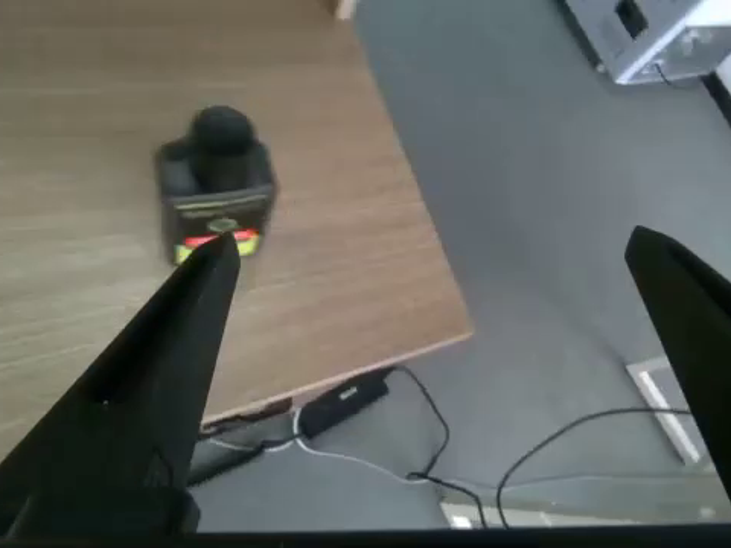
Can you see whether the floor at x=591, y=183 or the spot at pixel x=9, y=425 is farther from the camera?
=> floor at x=591, y=183
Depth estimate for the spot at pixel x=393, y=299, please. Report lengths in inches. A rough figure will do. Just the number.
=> 16
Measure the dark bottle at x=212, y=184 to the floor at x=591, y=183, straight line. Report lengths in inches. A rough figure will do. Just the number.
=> 65
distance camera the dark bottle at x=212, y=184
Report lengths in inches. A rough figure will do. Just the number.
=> 10
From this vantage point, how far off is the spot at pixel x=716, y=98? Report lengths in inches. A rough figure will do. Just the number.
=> 85
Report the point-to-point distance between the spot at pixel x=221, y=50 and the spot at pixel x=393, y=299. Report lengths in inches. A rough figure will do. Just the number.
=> 10
